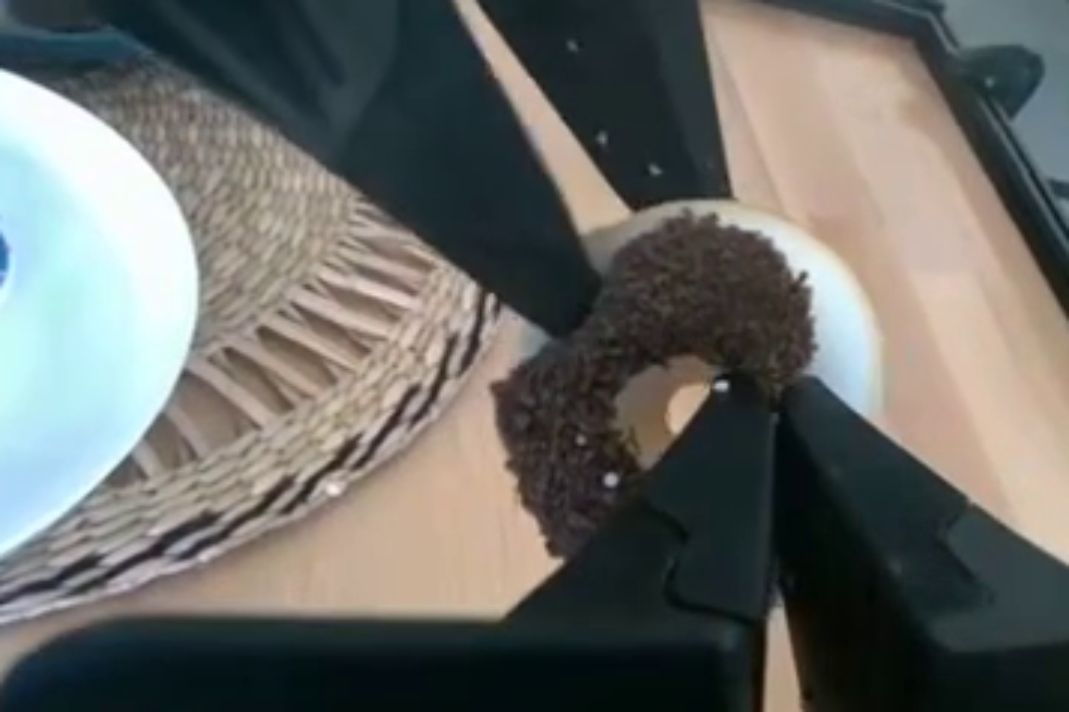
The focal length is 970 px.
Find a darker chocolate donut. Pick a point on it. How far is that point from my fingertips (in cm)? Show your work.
Where the fingertips would meet: pixel (753, 444), depth ≈ 10.9 cm
Darker chocolate donut: pixel (705, 297), depth ≈ 11.3 cm
Forward = object depth - fingertip depth = 11.3 - 10.9 = 0.4 cm
Right of the fingertips ≈ -0.5 cm
Down from the fingertips ≈ -1.6 cm
Distance = sqrt(forward^2 + right^2 + down^2) = sqrt(0.4^2 + (-0.5)^2 + (-1.6)^2) = 1.7 cm
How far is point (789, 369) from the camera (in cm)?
11.0
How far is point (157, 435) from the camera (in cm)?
28.8
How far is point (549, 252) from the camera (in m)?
0.116
